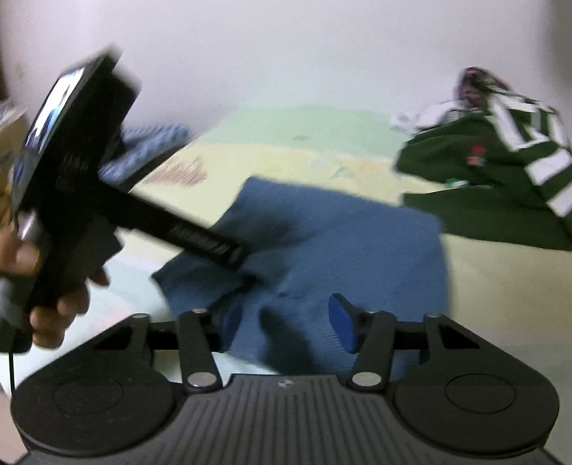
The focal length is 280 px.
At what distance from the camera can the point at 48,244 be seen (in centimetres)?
9.4

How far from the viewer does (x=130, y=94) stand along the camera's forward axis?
101mm

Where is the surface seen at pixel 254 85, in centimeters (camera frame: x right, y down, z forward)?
(-8.1, -37.0, 64.1)

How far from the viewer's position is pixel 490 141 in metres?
0.33

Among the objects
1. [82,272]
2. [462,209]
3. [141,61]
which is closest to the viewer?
[82,272]

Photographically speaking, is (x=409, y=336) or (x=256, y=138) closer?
(x=409, y=336)

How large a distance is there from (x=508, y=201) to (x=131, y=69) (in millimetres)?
1001

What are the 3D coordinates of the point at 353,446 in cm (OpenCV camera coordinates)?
(1.1, 3.7, 3.7)

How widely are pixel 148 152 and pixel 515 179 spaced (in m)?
0.75

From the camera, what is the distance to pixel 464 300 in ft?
0.76

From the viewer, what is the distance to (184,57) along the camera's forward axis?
0.62 meters

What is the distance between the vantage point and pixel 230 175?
0.44 meters

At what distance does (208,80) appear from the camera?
0.66 meters

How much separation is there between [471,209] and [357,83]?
1.341ft

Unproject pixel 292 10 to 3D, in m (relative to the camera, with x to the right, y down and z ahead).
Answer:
(0.014, -0.499, 0.490)

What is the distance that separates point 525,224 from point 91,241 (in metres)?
0.46

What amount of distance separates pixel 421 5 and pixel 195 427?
27.33 inches

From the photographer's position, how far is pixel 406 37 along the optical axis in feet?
1.50

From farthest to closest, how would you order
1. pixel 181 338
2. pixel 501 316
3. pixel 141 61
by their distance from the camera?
pixel 141 61, pixel 501 316, pixel 181 338

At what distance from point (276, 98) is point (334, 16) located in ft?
0.84

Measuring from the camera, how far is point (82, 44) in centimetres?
62.9

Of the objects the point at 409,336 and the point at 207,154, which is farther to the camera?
the point at 207,154
